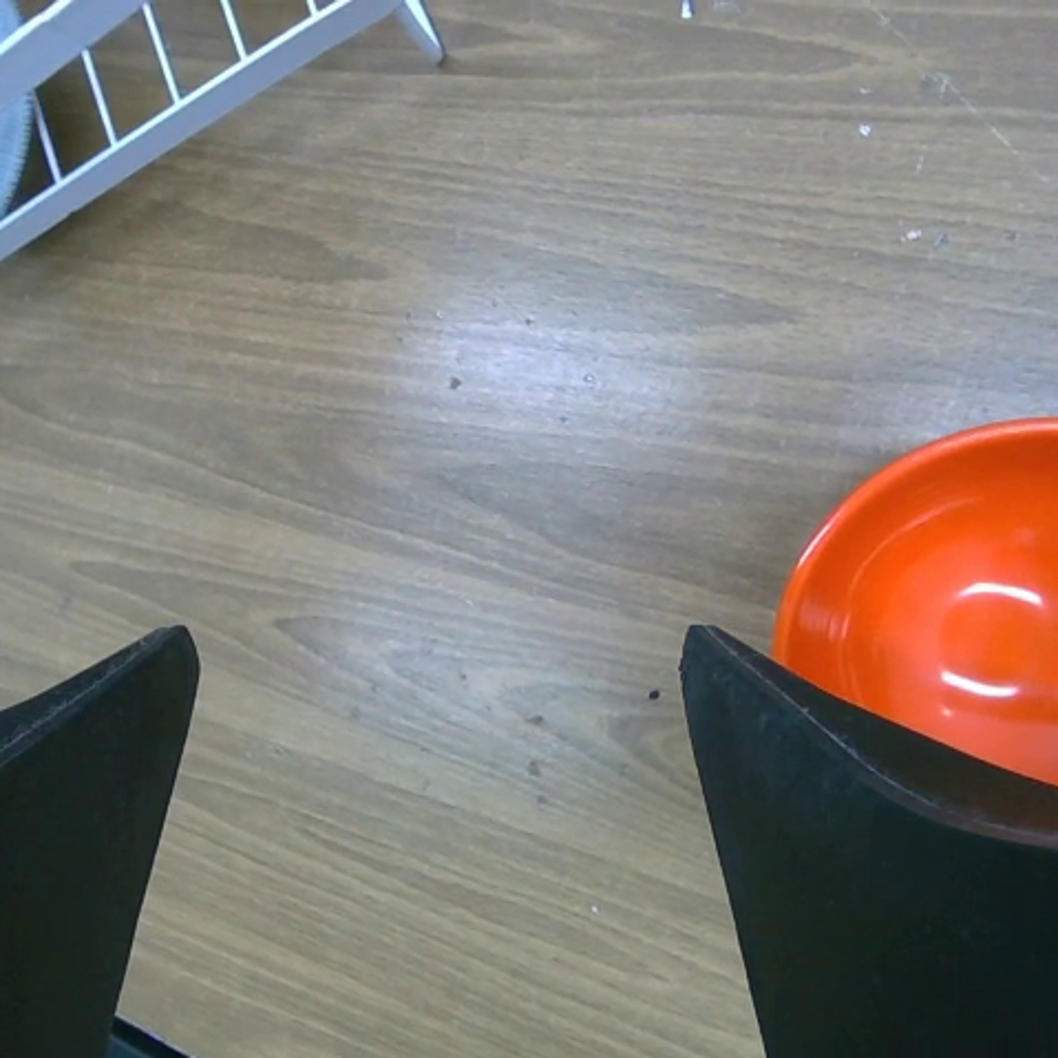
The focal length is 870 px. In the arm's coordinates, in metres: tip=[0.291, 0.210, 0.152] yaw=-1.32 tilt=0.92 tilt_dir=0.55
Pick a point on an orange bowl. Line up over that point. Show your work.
Orange bowl: pixel (981, 597)
Going straight down, the gripper lands at: (605, 593)
Gap right in the image ≈ 0.102 m
Gap up in the image ≈ 0.002 m
Image right, in the arm's axes = (cos(yaw), sin(yaw)) = (cos(-1.32), sin(-1.32)) = (0.248, -0.969)
Image up, in the arm's axes = (-sin(yaw), cos(yaw)) = (0.969, 0.248)
Move = gap right · image right + gap up · image up = 0.102 · (0.248, -0.969) + 0.002 · (0.969, 0.248) = (0.027, -0.098) m
New position = tip + move = (0.291, 0.210) + (0.027, -0.098) = (0.318, 0.112) m
Distance to move = √(0.027² + (-0.098)²) = 0.102 m
Lined up before the move (within 0.02 m)? 0.102 ≥ 0.02, so no
